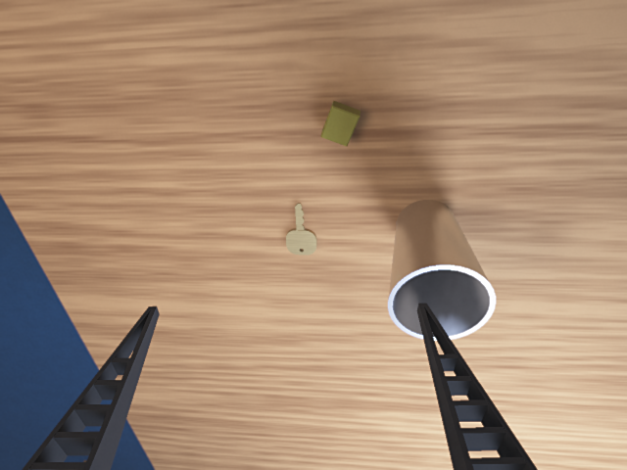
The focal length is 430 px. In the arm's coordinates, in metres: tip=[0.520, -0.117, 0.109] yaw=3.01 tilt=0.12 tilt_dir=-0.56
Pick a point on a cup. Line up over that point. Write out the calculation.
Cup: at (443, 290)
Going straight down, the gripper lands at: (326, 123)
Gap right in the image ≈ 0.094 m
Gap up in the image ≈ -0.115 m
Image right, in the arm's axes = (cos(yaw), sin(yaw)) = (cos(3.01), sin(3.01)) = (-0.991, 0.131)
Image up, in the arm's axes = (-sin(yaw), cos(yaw)) = (-0.131, -0.991)
Move = gap right × image right + gap up × image up = 0.094 × (-0.991, 0.131) + (-0.115) × (-0.131, -0.991) = (-0.078, 0.126) m
Goal = tip + move = (0.520, -0.117) + (-0.078, 0.126) = (0.442, 0.009) m
Length of the move = √((-0.078)² + 0.126²) = 0.148 m
Lined up before the move (within 0.02 m)? 0.148 ≥ 0.02, so no
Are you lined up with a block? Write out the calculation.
Block: at (340, 123)
Going straight down, the gripper lands at: (326, 123)
Gap right in the image ≈ 0.010 m
Gap up in the image ≈ 0.000 m
Image right, in the arm's axes = (cos(yaw), sin(yaw)) = (cos(3.01), sin(3.01)) = (-0.991, 0.131)
Image up, in the arm's axes = (-sin(yaw), cos(yaw)) = (-0.131, -0.991)
Move = gap right × image right + gap up × image up = 0.010 × (-0.991, 0.131) + 0.000 × (-0.131, -0.991) = (-0.010, 0.001) m
Goal = tip + move = (0.520, -0.117) + (-0.010, 0.001) = (0.510, -0.116) m
Length of the move = √((-0.010)² + 0.001²) = 0.010 m
Lined up (within 0.02 m)? 0.010 < 0.02, so yes
